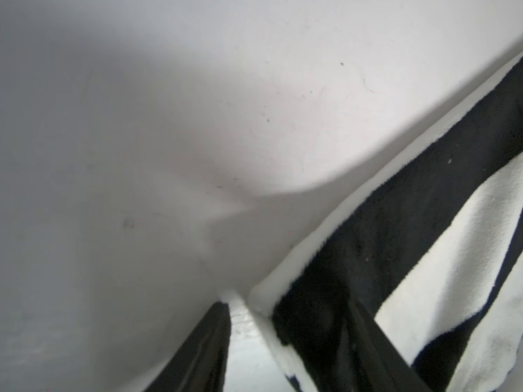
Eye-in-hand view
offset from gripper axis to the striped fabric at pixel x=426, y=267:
Right by 88 millimetres, then down by 30 millimetres.
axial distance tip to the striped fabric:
50 millimetres.
